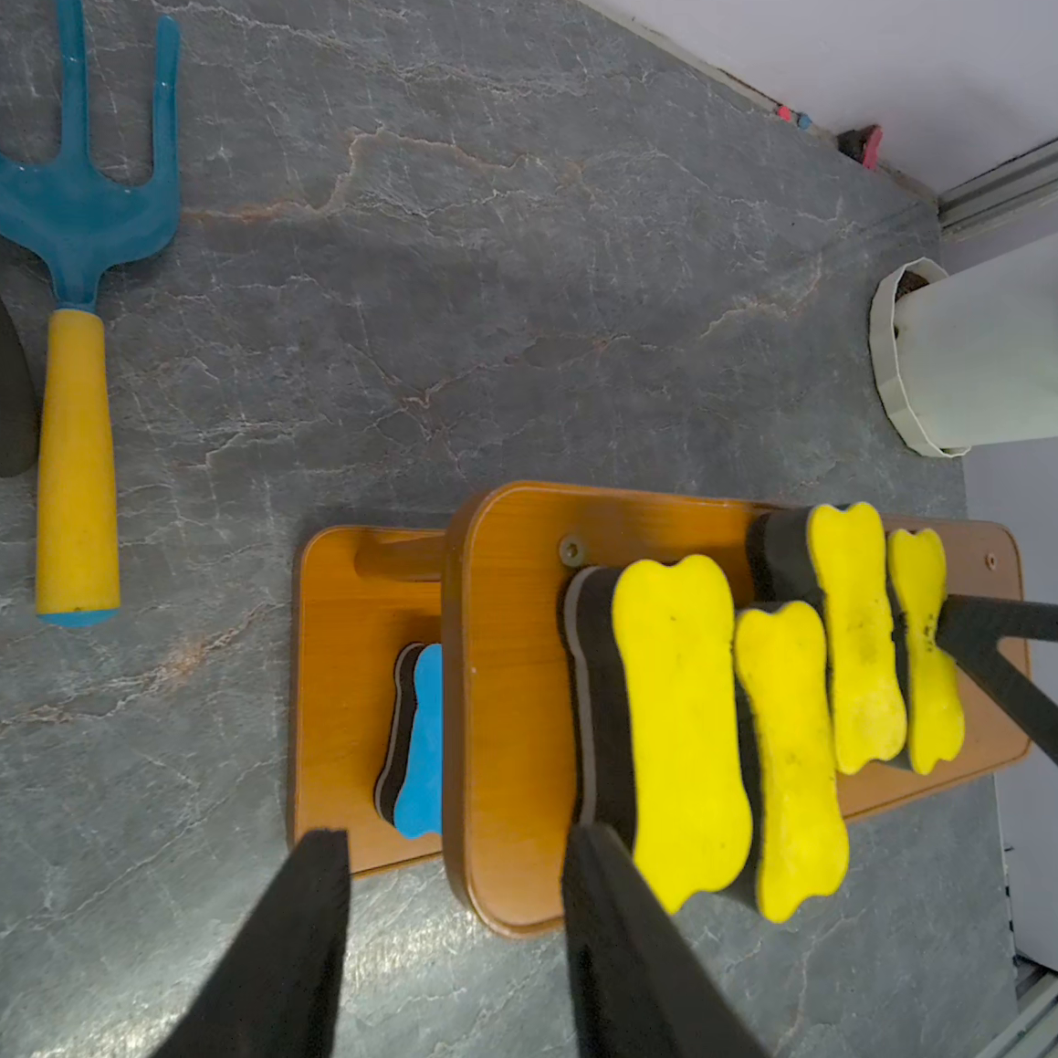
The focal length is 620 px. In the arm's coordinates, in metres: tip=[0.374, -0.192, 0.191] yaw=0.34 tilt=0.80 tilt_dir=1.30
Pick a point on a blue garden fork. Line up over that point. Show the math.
Blue garden fork: pixel (83, 220)
Going straight down, the gripper lands at: (446, 860)
Gap right in the image ≈ -0.061 m
Gap up in the image ≈ 0.169 m
Image right, in the arm's axes = (cos(yaw), sin(yaw)) = (cos(0.34), sin(0.34)) = (0.943, 0.333)
Image up, in the arm's axes = (-sin(yaw), cos(yaw)) = (-0.333, 0.943)
Move = gap right × image right + gap up × image up = -0.061 × (0.943, 0.333) + 0.169 × (-0.333, 0.943) = (-0.114, 0.139) m
Goal = tip + move = (0.374, -0.192) + (-0.114, 0.139) = (0.260, -0.053) m
Length of the move = √((-0.114)² + 0.139²) = 0.180 m
Lined up before moving (within 0.02 m)? 0.180 ≥ 0.02, so no
